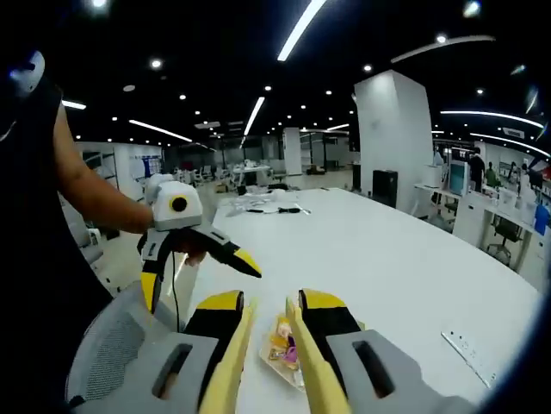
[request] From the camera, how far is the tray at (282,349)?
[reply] 0.9 feet
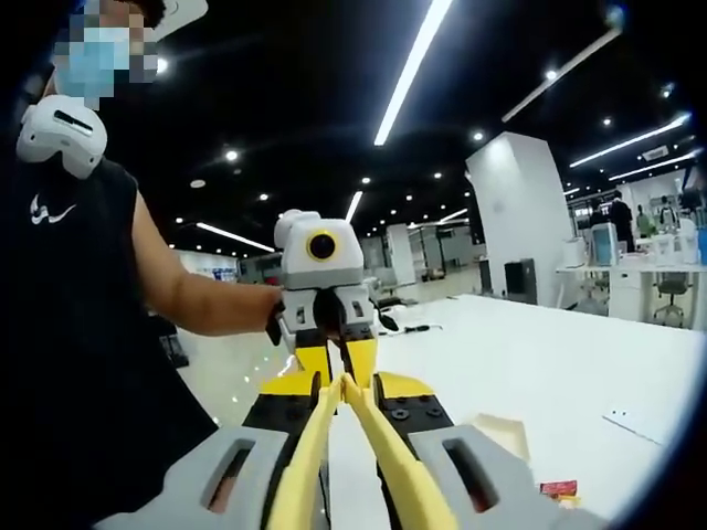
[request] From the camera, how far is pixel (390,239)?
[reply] 18.0 feet
